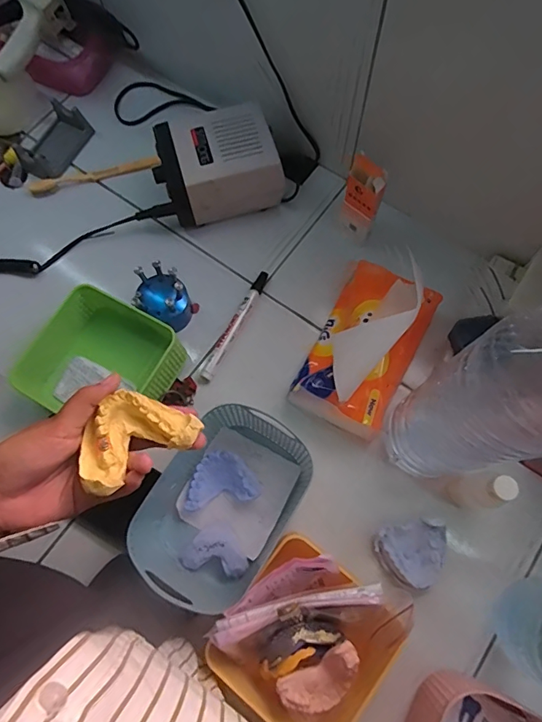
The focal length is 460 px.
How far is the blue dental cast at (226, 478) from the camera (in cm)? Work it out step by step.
Opposite edges: (186, 490), (260, 490)
Real size across the line of sight ≈ 7.6 cm
Size in pixels = 260 - 186 = 74 px
Distance = focal length × real size / size in pixels = 460 × 7.6 / 74 = 47.2 cm
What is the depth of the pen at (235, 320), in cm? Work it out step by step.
Opposite edges: (265, 271), (202, 381)
Real size across the line of sight ≈ 14.7 cm
Size in pixels = √((265 - 202)² + (381 - 271)²) = 127 px
Distance = focal length × real size / size in pixels = 460 × 14.7 / 127 = 53.2 cm
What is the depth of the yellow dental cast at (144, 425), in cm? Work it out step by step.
Opposite edges: (81, 485), (197, 417)
Real size across the line of sight ≈ 9.5 cm
Size in pixels = √((197 - 81)² + (485 - 417)²) = 134 px
Distance = focal length × real size / size in pixels = 460 × 9.5 / 134 = 32.6 cm
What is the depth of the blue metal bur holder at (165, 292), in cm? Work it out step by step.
Opposite edges: (134, 271), (198, 311)
Real size across the line of sight ≈ 8.6 cm
Size in pixels = √((198 - 134)² + (311 - 271)²) = 75 px
Distance = focal length × real size / size in pixels = 460 × 8.6 / 75 = 52.7 cm
